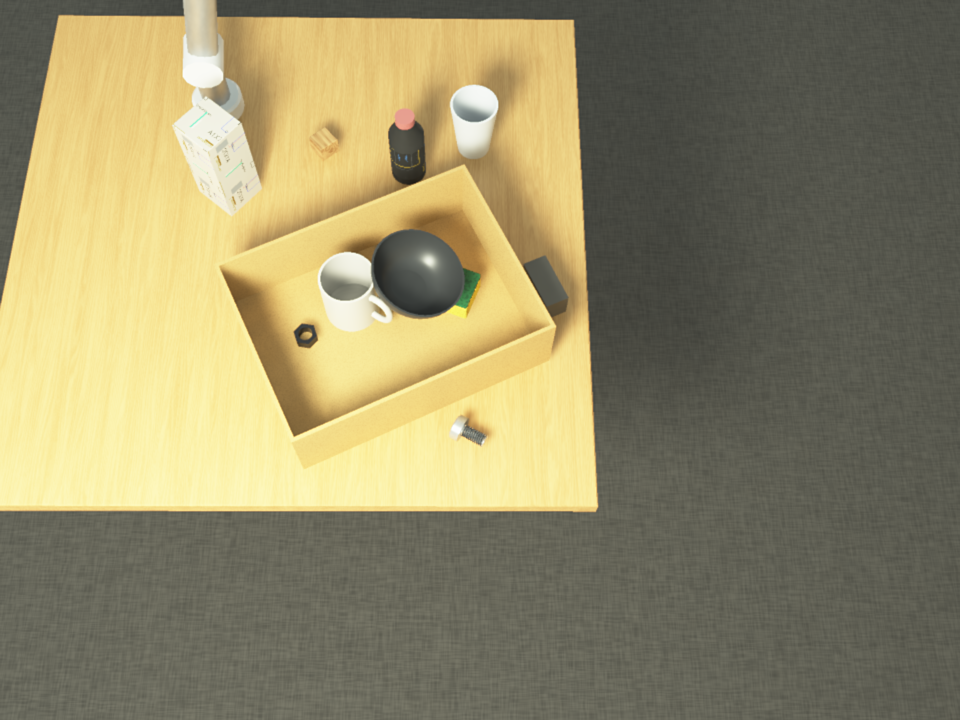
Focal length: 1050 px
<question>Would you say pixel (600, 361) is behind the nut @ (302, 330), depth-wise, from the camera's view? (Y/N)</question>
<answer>Y</answer>
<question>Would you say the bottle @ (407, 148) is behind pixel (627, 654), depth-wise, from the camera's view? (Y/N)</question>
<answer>N</answer>
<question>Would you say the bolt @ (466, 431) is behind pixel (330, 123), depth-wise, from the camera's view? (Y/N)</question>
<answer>N</answer>
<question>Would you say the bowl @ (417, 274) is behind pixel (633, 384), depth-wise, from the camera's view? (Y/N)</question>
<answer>N</answer>
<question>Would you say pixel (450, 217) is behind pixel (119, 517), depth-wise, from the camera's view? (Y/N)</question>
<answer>N</answer>
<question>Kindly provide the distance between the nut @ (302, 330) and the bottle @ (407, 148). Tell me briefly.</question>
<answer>Approximately 0.32 metres.</answer>
